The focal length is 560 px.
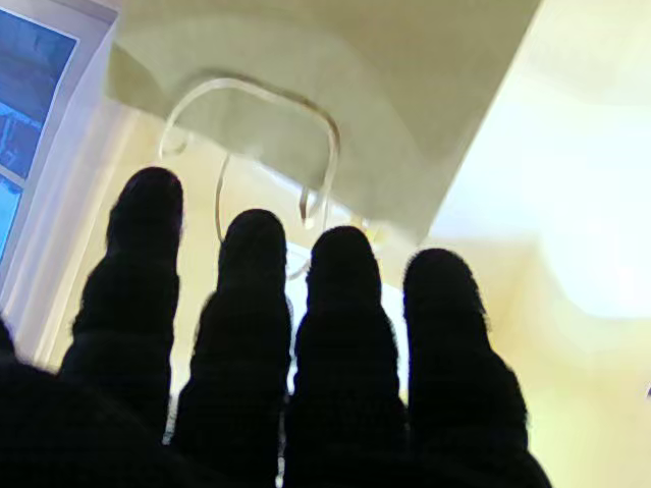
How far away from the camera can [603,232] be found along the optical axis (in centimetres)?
67.9

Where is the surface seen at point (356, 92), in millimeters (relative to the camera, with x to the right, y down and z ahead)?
(14, -75, 279)

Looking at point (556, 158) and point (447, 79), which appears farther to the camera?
point (556, 158)

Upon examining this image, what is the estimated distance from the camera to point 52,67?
704 mm

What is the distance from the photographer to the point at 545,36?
25.92 inches

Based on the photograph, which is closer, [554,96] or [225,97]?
[225,97]

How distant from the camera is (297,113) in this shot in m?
0.29

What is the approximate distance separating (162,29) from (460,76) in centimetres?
16.1

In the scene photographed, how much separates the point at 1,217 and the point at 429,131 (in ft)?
2.26

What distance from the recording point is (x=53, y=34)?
69.9cm

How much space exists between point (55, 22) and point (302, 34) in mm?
585

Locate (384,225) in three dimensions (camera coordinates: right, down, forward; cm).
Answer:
(2.7, -0.9, 28.4)

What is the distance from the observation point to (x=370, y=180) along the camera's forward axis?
11.15 inches

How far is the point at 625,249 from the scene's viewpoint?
26.71 inches

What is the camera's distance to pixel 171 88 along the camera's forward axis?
0.30 metres

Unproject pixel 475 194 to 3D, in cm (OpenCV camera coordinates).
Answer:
(16.6, -5.9, 69.5)

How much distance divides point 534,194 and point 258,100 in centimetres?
47.4

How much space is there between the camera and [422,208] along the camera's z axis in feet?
0.92

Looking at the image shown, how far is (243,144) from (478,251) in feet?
1.53

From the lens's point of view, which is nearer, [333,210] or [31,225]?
[333,210]

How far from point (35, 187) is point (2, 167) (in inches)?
2.47
